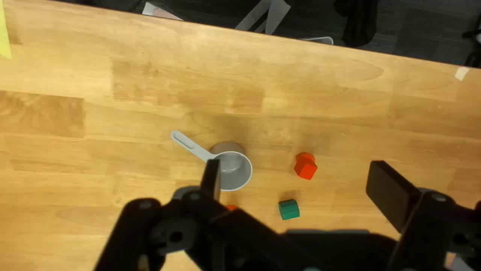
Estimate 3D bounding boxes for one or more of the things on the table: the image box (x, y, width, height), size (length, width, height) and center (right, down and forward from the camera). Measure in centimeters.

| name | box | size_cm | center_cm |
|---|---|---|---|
| orange object | [294, 152, 24, 28] | [4.0, 3.0, 5.4] | [13.1, 5.7, 56.3] |
| green block | [279, 199, 21, 21] | [4.1, 3.1, 3.5] | [10.7, 16.3, 61.7] |

